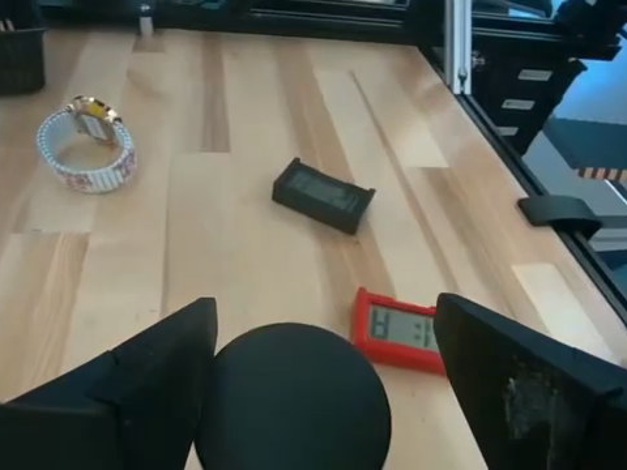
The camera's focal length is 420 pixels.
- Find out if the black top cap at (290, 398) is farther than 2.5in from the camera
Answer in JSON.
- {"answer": true}
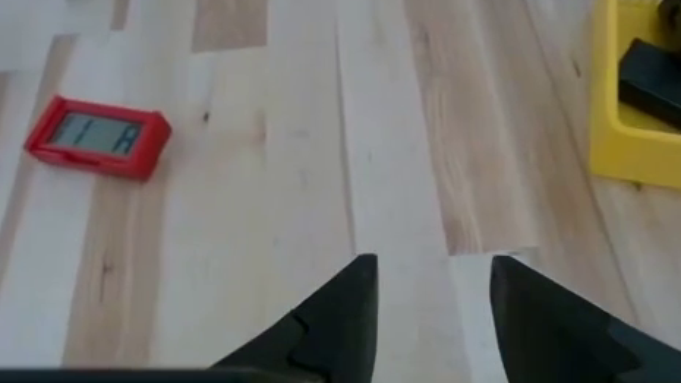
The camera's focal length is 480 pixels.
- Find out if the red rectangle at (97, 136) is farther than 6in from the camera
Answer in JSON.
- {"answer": true}
